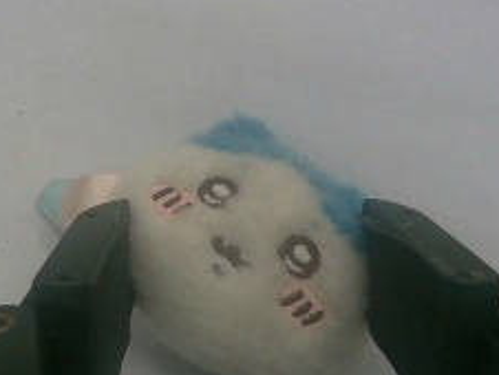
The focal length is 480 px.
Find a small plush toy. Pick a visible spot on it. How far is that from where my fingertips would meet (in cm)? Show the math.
Where the fingertips would meet: pixel (249, 268), depth ~ 11.2 cm
Small plush toy: pixel (248, 270), depth ~ 9.0 cm
Ahead = object depth - fingertip depth = 9.0 - 11.2 = -2.2 cm
Right of the fingertips ~ -0.2 cm
Down from the fingertips ~ -0.1 cm
Total distance = sqrt(ahead**2 + right**2 + down**2) = sqrt((-2.2)**2 + (-0.2)**2 + (-0.1)**2) = 2.2 cm
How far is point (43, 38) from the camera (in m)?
0.148
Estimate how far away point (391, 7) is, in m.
0.155
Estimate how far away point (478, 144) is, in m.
0.141
